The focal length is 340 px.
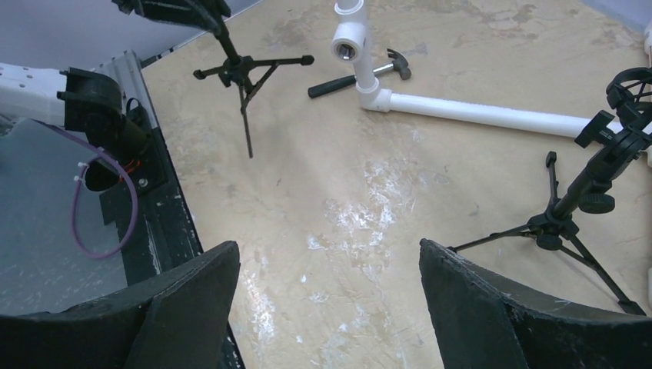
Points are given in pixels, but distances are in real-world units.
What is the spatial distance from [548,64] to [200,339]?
1.897 feet

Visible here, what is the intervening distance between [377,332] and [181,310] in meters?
0.326

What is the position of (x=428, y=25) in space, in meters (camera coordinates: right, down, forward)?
(0.168, -0.285, 0.579)

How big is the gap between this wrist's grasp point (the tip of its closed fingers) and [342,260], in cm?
28.1

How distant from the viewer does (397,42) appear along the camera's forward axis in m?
0.575

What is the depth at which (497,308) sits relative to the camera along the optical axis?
0.079 meters

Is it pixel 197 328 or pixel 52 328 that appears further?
pixel 197 328

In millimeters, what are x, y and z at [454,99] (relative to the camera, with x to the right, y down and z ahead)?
(182, -134, 497)

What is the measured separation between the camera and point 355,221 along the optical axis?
17.38 inches

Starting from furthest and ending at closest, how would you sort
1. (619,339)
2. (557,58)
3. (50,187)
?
(50,187)
(557,58)
(619,339)

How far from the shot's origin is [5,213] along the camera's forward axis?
0.579 meters

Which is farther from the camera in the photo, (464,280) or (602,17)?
(602,17)

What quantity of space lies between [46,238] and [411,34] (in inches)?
27.39

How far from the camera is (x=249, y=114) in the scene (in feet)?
1.877

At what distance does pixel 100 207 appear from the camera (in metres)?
0.540

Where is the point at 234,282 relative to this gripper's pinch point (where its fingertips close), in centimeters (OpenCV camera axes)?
(-3.9, 1.3, -0.9)

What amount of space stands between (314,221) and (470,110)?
0.260 m

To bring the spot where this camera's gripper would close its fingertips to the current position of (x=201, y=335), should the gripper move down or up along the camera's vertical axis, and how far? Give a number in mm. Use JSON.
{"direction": "down", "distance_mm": 20}

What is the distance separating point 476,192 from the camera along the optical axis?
0.425 meters

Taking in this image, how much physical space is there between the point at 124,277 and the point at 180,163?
0.634ft

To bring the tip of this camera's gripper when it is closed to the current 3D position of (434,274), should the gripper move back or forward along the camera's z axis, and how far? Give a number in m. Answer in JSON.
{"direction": "back", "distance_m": 0.023}

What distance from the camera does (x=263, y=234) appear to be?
1.519ft

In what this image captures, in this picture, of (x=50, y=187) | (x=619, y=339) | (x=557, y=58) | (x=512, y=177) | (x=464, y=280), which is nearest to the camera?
(x=619, y=339)

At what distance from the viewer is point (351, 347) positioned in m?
0.374

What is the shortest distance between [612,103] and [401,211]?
0.786 ft

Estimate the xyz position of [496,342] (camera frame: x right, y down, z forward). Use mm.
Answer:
(39, 37, 79)
